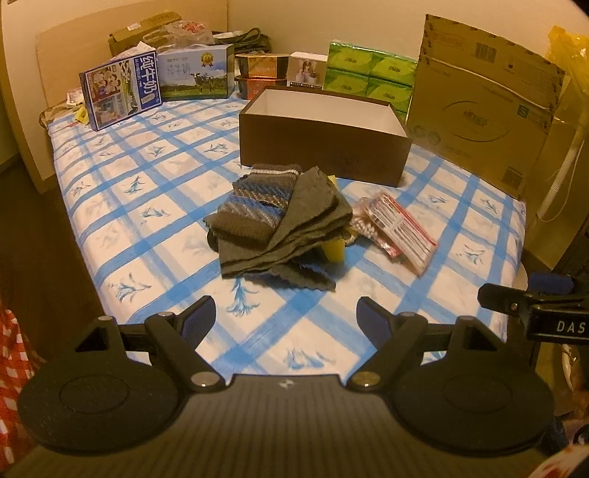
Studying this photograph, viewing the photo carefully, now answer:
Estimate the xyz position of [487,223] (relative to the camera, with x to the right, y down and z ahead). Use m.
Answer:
(0.437, -0.020, 0.480)

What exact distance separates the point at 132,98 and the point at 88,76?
20.0 centimetres

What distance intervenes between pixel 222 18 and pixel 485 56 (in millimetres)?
1809

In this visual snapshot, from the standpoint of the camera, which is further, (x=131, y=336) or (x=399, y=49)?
(x=399, y=49)

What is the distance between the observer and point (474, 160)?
0.61 metres

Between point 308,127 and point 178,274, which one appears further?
point 308,127

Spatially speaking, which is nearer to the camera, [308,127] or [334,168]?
[308,127]

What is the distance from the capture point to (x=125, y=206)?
1.509 feet

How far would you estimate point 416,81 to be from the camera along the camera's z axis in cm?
61.7

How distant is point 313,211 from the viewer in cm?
34.0

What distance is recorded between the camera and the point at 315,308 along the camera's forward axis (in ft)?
1.11

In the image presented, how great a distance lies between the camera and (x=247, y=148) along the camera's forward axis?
540 mm

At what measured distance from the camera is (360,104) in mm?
656

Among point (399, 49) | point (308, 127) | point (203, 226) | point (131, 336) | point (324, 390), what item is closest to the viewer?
point (324, 390)

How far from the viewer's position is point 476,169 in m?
0.61

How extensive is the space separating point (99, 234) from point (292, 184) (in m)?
0.34

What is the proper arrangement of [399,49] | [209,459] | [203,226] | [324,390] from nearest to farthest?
[209,459] < [324,390] < [203,226] < [399,49]

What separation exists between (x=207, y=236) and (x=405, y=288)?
30.1cm

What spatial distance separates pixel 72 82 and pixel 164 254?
1467 millimetres

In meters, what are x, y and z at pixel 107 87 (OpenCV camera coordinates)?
(-0.593, -0.484, 0.676)

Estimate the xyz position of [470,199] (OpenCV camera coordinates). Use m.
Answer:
(0.435, -0.080, 0.540)

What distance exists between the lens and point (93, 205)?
0.46m

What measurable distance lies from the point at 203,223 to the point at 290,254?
0.573 ft
